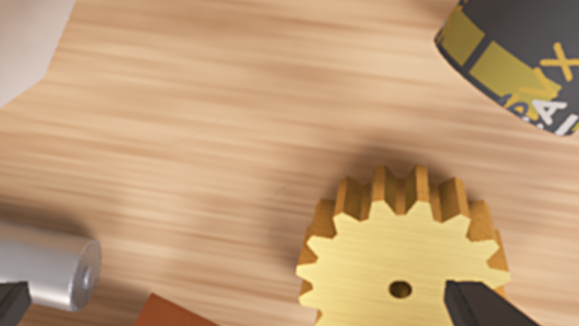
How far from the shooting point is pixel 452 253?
13.9 centimetres

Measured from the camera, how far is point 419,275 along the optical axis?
0.472ft

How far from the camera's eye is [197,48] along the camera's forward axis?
0.144 metres

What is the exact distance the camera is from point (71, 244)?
16.6cm

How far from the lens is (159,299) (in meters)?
0.183

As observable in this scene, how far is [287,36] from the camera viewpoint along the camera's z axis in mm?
139

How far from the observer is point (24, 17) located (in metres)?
0.121

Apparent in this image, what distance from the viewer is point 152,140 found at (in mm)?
158

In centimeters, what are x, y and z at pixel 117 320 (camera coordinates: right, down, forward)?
(-5.6, 5.1, 19.3)
